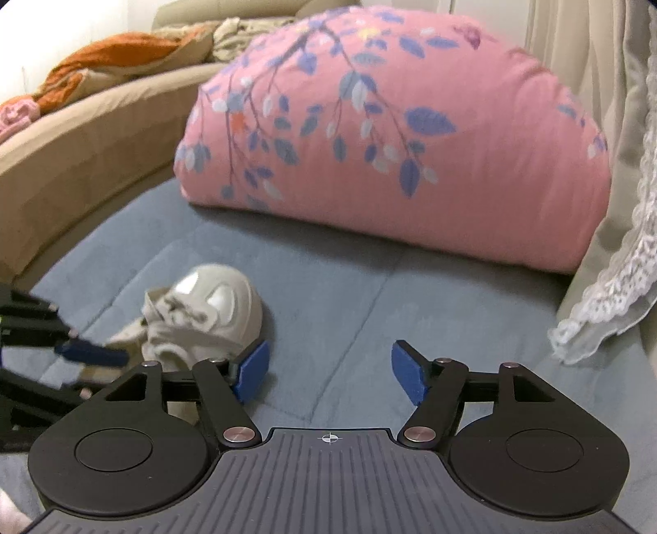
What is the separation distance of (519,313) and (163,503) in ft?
1.301

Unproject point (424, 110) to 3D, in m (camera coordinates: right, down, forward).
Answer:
(0.099, -0.168, 0.276)

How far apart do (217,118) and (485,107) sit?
330 millimetres

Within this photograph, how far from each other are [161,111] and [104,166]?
247 mm

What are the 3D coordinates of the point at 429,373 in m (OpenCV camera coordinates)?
(0.033, 0.033, 0.093)

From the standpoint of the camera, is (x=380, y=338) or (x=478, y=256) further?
(x=478, y=256)

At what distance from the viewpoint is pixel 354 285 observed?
370 millimetres

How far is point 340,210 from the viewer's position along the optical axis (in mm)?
371

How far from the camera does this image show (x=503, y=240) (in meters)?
0.327

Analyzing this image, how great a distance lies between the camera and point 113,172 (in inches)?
26.29

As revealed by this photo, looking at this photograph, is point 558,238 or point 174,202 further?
point 174,202

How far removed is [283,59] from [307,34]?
71mm

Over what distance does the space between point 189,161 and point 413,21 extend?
368mm

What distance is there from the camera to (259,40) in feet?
1.251

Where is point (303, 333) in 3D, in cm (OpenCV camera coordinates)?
(-2.7, 6.4, 31.7)

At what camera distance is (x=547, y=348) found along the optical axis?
0.946 ft

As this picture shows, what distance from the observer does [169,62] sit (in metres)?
0.848

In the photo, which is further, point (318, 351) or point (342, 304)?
point (342, 304)

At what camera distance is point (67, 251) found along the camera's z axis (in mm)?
579

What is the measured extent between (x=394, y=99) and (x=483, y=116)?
0.098 m

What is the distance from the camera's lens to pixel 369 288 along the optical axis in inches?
14.42
